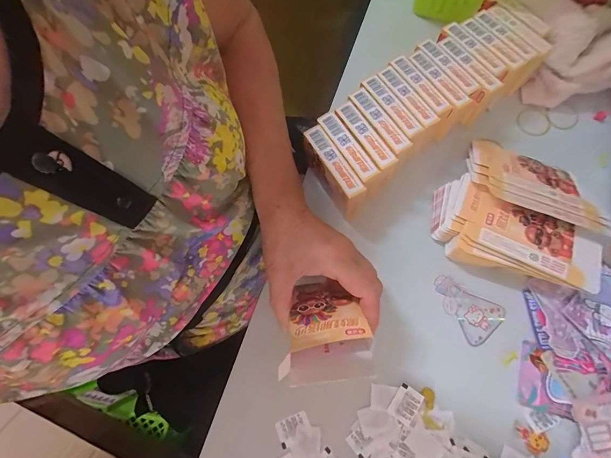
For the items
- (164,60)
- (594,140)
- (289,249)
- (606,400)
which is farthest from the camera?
(594,140)

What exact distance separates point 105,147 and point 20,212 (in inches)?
1.94

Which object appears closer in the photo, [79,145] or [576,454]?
[79,145]

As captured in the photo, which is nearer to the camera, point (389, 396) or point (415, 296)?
point (389, 396)

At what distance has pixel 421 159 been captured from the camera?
35.7cm

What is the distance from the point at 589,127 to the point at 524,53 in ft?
0.469

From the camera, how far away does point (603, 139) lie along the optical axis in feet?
1.240

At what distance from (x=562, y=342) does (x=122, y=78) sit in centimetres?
43.0

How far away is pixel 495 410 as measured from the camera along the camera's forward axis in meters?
0.295

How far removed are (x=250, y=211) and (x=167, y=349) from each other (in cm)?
17.4

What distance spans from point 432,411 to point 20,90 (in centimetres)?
37.9

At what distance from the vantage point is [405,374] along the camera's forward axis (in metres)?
0.306

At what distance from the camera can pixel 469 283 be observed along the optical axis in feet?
1.093

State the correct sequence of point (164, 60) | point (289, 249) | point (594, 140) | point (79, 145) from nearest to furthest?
point (79, 145), point (164, 60), point (289, 249), point (594, 140)

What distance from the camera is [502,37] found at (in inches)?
14.07

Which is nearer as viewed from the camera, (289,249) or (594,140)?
(289,249)

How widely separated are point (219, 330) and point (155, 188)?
181 mm

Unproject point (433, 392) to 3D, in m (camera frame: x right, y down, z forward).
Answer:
(0.127, 0.163, 0.301)

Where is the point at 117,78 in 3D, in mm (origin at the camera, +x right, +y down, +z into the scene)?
(-99, -79, 161)

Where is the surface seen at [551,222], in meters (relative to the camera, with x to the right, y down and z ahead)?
(0.253, -0.006, 0.310)

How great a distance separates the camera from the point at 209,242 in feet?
0.887

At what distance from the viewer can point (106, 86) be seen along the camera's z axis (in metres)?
0.159

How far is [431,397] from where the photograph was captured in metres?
0.300
